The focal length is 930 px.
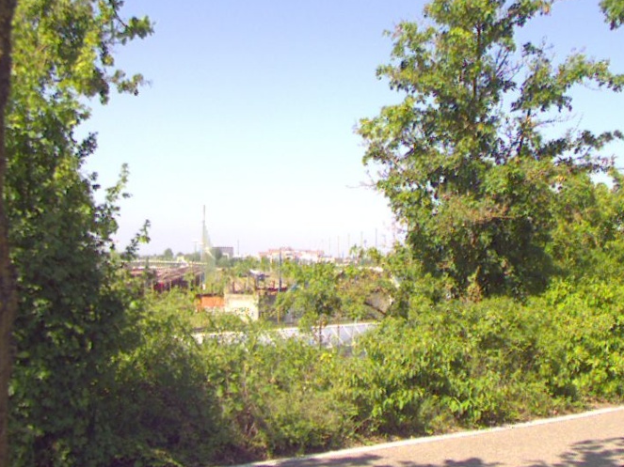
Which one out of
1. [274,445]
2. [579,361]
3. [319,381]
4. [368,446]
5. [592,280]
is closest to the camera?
[274,445]

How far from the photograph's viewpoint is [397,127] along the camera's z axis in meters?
15.9

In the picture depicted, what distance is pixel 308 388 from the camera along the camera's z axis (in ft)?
28.9

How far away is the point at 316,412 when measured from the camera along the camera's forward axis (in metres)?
8.03

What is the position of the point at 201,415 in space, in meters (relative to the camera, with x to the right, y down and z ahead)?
(-0.89, 1.42, 7.46)

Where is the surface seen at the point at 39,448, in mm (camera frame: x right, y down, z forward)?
(-1844, 1401, 6110)

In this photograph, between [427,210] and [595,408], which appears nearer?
[595,408]

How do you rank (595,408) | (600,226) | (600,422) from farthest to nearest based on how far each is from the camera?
(600,226) → (595,408) → (600,422)

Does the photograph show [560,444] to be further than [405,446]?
Yes

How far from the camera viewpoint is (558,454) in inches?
331

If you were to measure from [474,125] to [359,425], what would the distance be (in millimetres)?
7495

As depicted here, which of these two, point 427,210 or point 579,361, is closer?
point 579,361

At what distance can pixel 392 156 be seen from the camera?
1605 cm

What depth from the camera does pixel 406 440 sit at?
8621 millimetres

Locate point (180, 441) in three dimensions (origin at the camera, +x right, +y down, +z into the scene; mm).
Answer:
(-1017, 1548, 7086)

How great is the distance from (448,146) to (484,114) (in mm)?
1891

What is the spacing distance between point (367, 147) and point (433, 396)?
23.6 feet

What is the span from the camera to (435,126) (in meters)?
15.0

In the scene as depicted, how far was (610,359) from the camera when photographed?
12575 millimetres

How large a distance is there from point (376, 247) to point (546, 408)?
5.16 meters

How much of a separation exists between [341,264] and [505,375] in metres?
4.98

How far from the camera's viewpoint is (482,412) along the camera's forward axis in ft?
33.2

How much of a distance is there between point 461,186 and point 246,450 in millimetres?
8606
